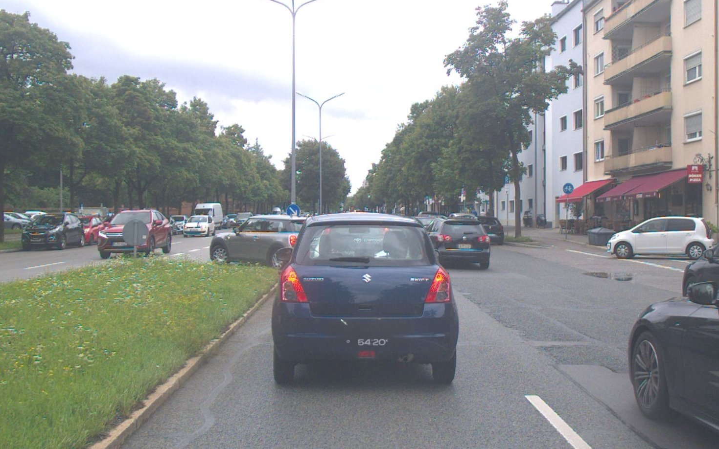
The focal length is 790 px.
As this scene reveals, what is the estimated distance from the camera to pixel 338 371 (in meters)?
7.54

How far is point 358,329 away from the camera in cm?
666

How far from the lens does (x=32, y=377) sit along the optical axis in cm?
616

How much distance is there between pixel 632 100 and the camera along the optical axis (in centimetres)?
4494

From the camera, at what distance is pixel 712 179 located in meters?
36.2

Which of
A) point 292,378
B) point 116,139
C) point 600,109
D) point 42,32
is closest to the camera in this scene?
point 292,378

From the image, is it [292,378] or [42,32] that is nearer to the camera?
[292,378]

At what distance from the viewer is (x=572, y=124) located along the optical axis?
57.6 metres

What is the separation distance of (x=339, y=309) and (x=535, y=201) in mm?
63831

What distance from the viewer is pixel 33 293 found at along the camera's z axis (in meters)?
12.0

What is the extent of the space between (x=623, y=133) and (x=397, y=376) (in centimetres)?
4565

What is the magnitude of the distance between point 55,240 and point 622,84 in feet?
113

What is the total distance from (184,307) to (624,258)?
20.9m

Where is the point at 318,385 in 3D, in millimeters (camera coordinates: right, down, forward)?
(-342, 1286, 6632)

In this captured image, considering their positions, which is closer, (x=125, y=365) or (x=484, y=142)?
(x=125, y=365)

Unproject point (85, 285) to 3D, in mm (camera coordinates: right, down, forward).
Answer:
(-4643, 995, 13510)

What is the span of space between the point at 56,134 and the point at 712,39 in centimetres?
3114

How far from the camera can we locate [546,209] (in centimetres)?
6594

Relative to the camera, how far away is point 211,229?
5514cm

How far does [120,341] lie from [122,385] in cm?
181

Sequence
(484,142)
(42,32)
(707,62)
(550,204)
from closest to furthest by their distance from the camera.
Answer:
(707,62) < (42,32) < (484,142) < (550,204)

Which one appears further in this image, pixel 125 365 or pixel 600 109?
pixel 600 109

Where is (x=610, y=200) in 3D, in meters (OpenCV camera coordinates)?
(15.91, -1.44, 49.76)
